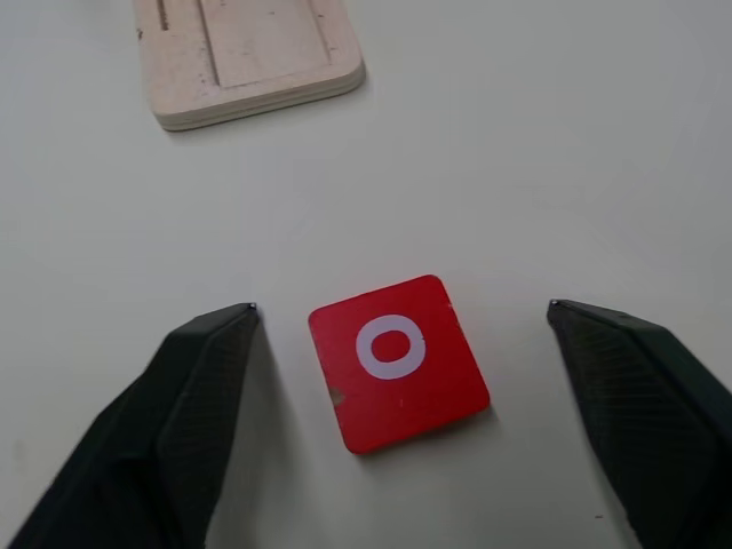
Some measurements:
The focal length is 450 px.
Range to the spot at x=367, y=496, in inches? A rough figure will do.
4 inches.
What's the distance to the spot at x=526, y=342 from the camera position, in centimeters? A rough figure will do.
It's about 11 centimeters away.
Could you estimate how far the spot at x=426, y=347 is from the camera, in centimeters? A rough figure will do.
Around 10 centimeters.
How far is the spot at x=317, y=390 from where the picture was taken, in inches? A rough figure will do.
The camera is 4 inches from the spot at x=317, y=390.
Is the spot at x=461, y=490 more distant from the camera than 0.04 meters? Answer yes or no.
Yes
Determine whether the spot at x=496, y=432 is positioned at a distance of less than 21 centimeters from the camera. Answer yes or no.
Yes
